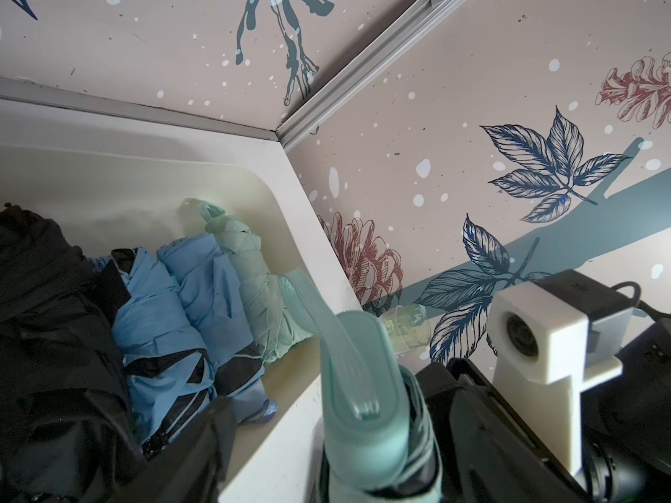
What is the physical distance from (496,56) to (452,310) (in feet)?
1.507

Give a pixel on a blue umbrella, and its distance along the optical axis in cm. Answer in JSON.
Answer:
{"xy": [172, 314], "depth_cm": 23.7}

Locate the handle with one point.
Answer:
(360, 382)

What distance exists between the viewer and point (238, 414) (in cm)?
26.7

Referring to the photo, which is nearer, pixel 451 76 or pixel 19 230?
pixel 19 230

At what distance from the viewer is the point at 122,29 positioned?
0.315m

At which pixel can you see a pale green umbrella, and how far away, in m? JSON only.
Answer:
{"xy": [252, 279], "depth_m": 0.322}

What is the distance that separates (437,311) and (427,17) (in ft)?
1.757

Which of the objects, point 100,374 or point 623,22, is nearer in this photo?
point 100,374

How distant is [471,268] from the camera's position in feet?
1.885

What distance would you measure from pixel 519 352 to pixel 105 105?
0.478 metres

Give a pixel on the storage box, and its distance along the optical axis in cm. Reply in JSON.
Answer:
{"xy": [120, 187], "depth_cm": 27.1}

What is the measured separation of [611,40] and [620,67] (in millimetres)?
41

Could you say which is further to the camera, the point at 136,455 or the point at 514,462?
the point at 136,455

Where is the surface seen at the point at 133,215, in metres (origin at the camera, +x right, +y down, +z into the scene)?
(-0.210, -0.035, 0.300)

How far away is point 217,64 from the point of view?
1.402ft

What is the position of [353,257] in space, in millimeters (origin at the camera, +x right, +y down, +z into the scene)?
(45, 12, 687)

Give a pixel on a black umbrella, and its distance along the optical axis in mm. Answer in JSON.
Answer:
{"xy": [25, 327], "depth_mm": 165}

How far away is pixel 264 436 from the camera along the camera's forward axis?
0.242 meters

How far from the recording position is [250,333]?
0.297 metres

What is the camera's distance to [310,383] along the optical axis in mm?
301

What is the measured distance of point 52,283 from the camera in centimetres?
18.0
